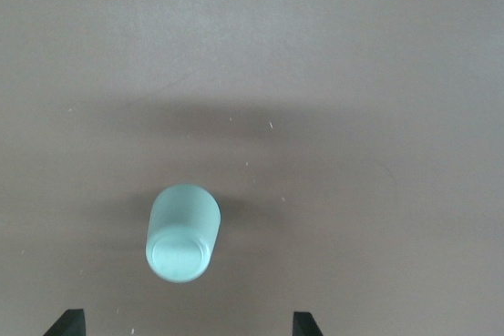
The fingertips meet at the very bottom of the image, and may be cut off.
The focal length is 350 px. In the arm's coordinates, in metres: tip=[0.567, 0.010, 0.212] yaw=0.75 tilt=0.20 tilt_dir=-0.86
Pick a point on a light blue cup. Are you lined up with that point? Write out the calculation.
Light blue cup: pixel (184, 219)
Spot straight below the gripper: (205, 186)
Error right in the picture ≈ -0.016 m
Error up in the picture ≈ -0.010 m
Picture right, in the arm's axes = (cos(yaw), sin(yaw)) = (cos(0.75), sin(0.75)) = (0.732, 0.682)
Picture up, in the arm's axes = (-sin(yaw), cos(yaw)) = (-0.682, 0.732)
Move = error right × picture right + error up × picture up = -0.016 × (0.732, 0.682) + (-0.010) × (-0.682, 0.732) = (-0.005, -0.018) m
Goal = tip + move = (0.567, 0.010) + (-0.005, -0.018) = (0.562, -0.008) m
Distance to move = √((-0.005)² + (-0.018)²) = 0.019 m
Lined up (within 0.02 m)? 0.019 < 0.02, so yes
